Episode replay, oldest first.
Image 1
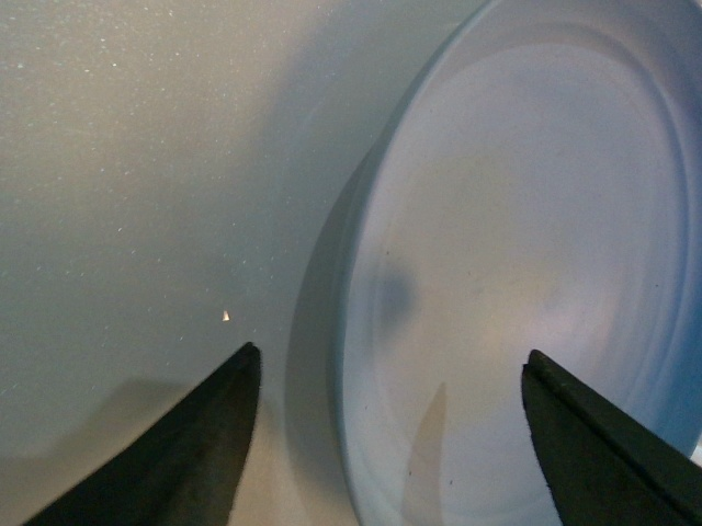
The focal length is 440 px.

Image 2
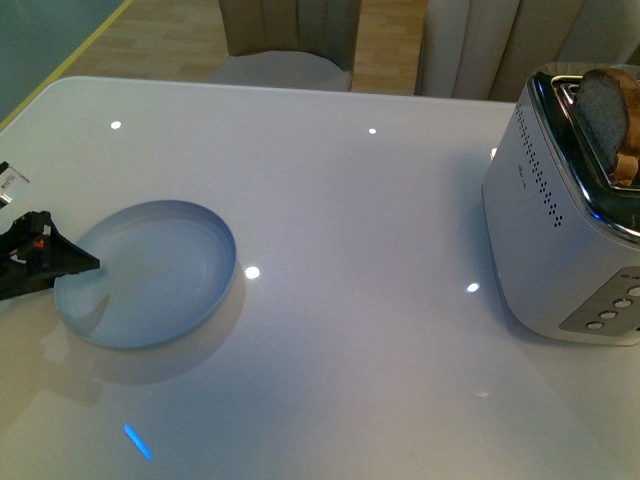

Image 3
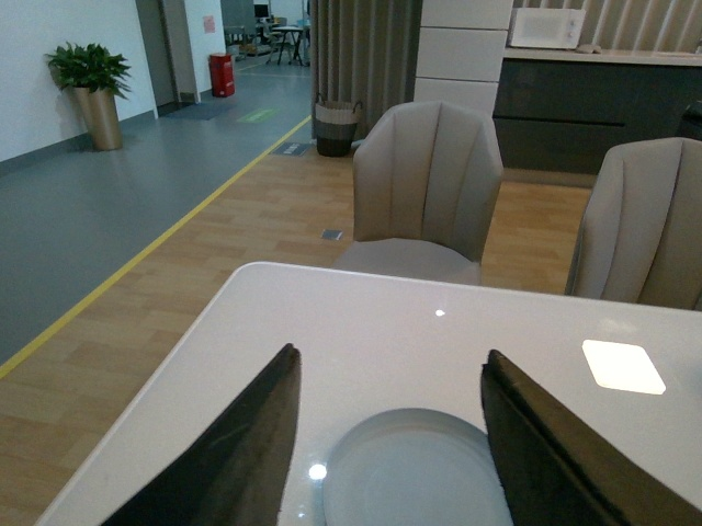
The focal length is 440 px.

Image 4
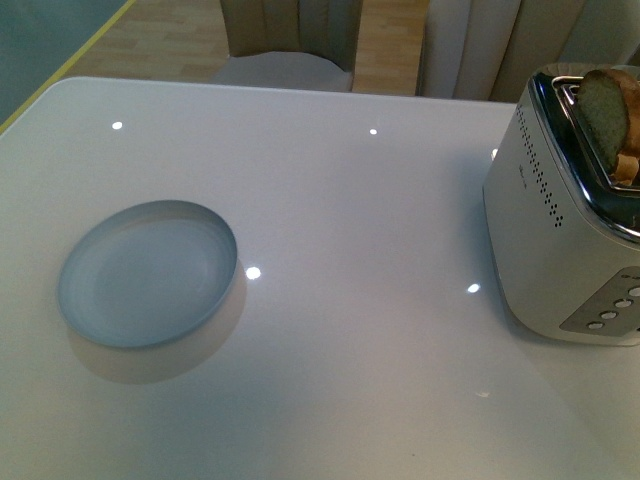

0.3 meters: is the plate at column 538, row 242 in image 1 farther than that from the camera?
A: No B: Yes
A: No
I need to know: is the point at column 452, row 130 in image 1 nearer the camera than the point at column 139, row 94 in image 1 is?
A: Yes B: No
B: No
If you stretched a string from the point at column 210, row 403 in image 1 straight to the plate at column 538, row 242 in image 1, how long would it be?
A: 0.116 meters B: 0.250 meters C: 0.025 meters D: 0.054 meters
A: 0.116 meters
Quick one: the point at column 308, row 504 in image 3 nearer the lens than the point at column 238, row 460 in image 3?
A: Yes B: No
B: No
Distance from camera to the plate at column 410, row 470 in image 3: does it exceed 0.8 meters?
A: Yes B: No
B: No
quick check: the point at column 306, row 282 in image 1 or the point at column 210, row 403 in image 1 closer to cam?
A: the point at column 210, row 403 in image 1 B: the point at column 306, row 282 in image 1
A: the point at column 210, row 403 in image 1
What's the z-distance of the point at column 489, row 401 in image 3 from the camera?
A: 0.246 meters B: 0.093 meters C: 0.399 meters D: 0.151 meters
B: 0.093 meters
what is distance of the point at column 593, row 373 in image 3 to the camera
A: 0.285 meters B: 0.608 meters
B: 0.608 meters
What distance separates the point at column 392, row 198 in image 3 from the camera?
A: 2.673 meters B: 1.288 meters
B: 1.288 meters
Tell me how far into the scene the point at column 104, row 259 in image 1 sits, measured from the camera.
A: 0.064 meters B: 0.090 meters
B: 0.090 meters
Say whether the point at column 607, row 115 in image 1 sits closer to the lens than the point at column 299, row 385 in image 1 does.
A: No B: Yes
A: No
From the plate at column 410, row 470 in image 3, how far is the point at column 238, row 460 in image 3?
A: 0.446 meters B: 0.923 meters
A: 0.446 meters
